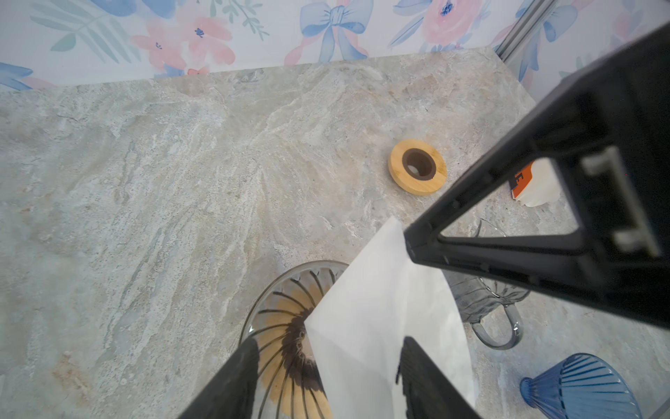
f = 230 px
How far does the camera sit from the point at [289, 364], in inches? I'd estimate 7.5 in.
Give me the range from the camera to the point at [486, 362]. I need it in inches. It's roughly 12.5 in from the lens.
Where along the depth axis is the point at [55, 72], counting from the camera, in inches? The depth is 14.1 in.
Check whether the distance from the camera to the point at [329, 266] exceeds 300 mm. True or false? false
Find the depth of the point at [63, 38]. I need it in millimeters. The point at [63, 38] sits about 331 mm away.
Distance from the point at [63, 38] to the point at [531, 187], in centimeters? Estimated: 75.1 cm.
